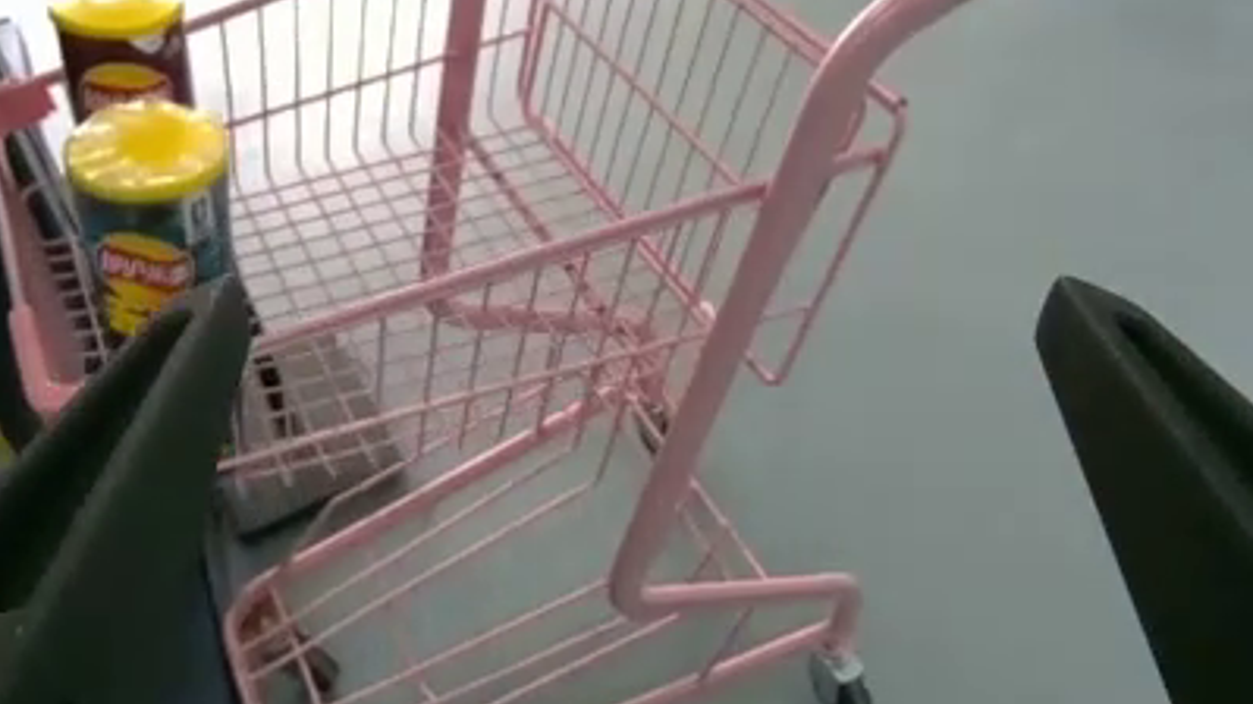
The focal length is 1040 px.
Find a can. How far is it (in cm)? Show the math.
Pixel: (146, 149)
Edges: (82, 231), (227, 200)
Apparent size = sqrt((227 - 82)^2 + (231 - 200)^2) = 148 px
Real size ≈ 6.4 cm
Distance = focal length * real size / apparent size = 1040 * 6.4 / 148 = 45.0 cm
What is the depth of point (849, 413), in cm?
141.7
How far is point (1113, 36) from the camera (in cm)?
206.3
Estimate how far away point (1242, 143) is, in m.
1.834
